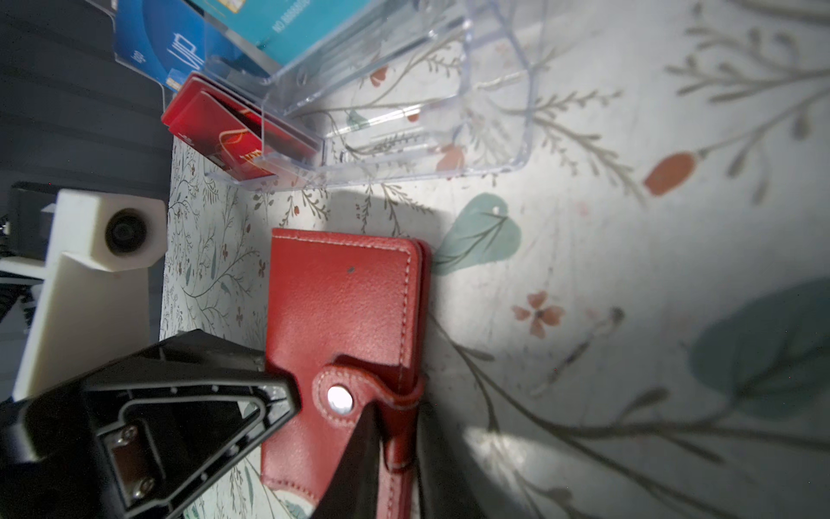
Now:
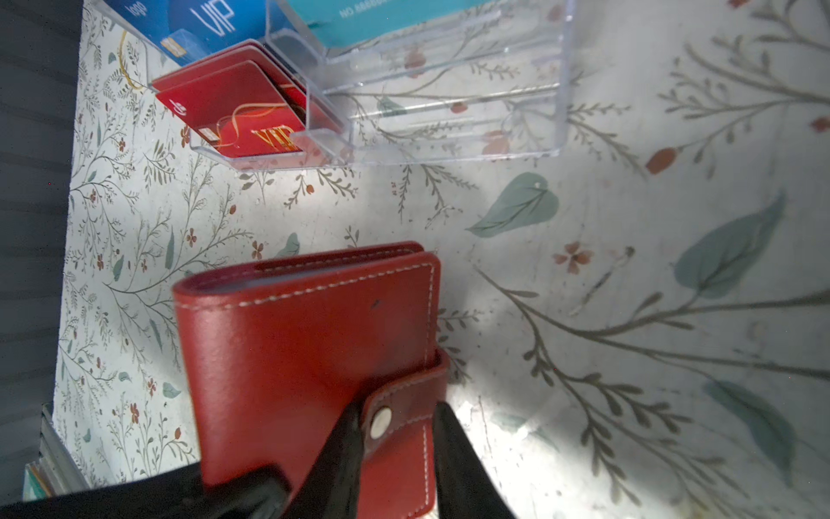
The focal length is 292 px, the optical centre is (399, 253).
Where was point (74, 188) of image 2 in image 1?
[170, 206]
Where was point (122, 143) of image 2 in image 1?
[193, 168]
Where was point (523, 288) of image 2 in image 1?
[477, 347]
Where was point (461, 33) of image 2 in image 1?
[420, 25]
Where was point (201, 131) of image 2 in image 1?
[211, 158]
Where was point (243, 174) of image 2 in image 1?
[255, 195]
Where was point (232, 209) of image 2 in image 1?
[248, 228]
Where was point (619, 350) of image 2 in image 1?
[599, 464]
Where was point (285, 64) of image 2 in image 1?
[234, 90]
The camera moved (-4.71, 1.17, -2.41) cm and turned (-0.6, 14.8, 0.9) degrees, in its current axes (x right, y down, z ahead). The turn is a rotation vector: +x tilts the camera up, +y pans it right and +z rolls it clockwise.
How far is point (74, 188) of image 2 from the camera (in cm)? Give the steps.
In image 1: (170, 206)
Lens distortion: small
Without the rotation = (170, 206) rotated by (0.6, -14.8, -0.9) degrees = (11, 193)
Disparity in x = 11 − 74 = -63 px
Pixels from centre = 11 − 399 = -388 px
Depth = (focal length × move right − pixels from centre × move ahead) / disparity = (292 × (-4.71) − (-388) × (-2.41)) / (-63) = (-1375.32 − 935.08) / (-63) = -2310.4 / (-63) = 36.7 cm
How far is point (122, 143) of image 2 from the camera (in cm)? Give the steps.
In image 1: (193, 168)
Lens distortion: small
Without the rotation = (193, 168) rotated by (0.6, -14.8, -0.9) degrees = (48, 146)
Disparity in x = 48 − 122 = -74 px
Pixels from centre = 48 − 399 = -351 px
Depth = (focal length × move right − pixels from centre × move ahead) / disparity = (292 × (-4.71) − (-351) × (-2.41)) / (-74) = (-1375.32 − 845.91) / (-74) = -2221.23 / (-74) = 30.0 cm
